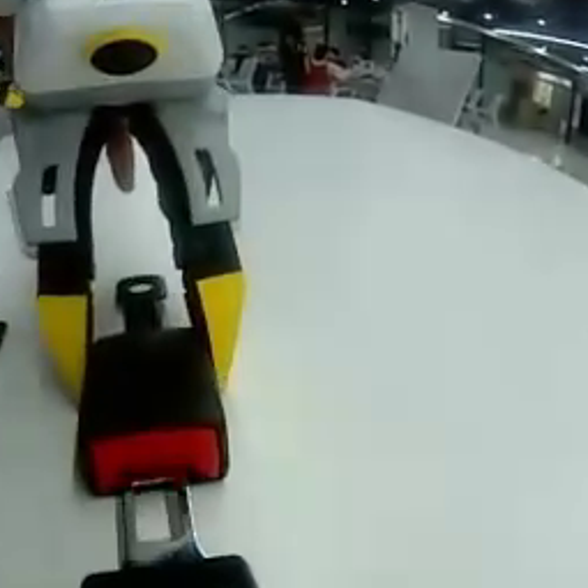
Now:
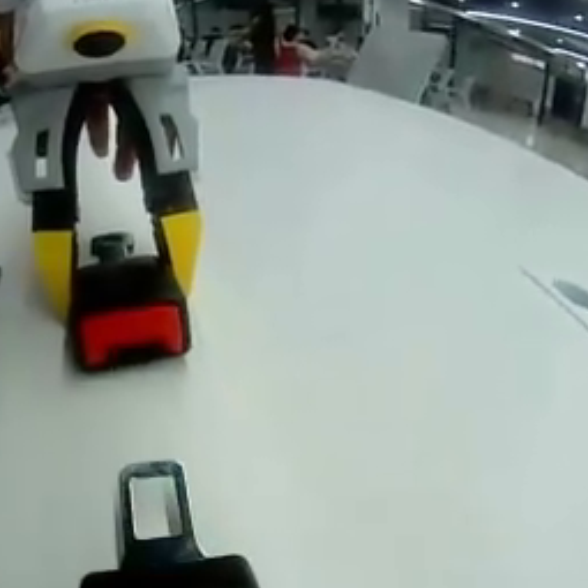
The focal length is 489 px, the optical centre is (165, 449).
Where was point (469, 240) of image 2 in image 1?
[534, 293]
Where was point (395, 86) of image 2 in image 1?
[428, 107]
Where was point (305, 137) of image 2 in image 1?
[347, 164]
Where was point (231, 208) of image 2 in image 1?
[274, 250]
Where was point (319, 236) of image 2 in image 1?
[376, 288]
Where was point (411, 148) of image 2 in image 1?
[458, 178]
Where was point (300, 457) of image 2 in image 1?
out of view
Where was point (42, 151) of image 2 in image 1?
[50, 192]
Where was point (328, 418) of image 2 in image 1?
[398, 550]
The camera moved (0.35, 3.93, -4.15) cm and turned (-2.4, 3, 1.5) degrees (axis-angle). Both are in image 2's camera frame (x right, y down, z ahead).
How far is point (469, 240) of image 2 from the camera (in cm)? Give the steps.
In image 1: (534, 293)
Lens distortion: too large to triangulate
Estimated depth ~ 32.5 cm
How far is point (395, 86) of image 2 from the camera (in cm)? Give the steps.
In image 1: (428, 107)
Lens distortion: too large to triangulate
Estimated depth ~ 112.2 cm
